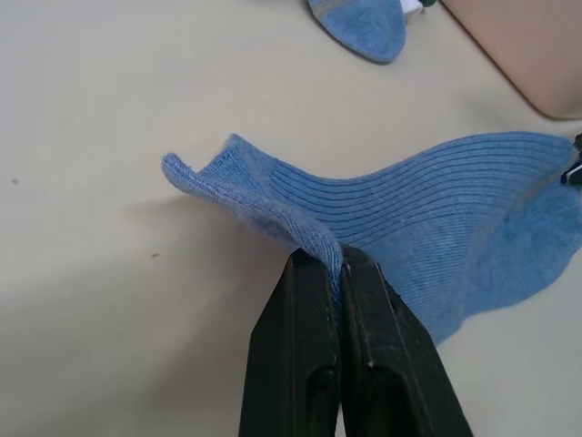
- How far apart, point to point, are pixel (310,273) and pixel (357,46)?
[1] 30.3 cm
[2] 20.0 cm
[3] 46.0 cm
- 2
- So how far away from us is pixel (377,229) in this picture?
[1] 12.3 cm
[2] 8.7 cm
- 1
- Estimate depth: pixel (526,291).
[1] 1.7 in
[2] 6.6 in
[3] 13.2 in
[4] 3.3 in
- 2
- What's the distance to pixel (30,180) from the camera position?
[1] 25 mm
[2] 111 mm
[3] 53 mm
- 2
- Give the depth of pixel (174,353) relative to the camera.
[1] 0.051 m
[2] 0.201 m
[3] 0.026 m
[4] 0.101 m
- 4
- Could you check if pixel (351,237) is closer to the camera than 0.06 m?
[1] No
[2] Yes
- 1
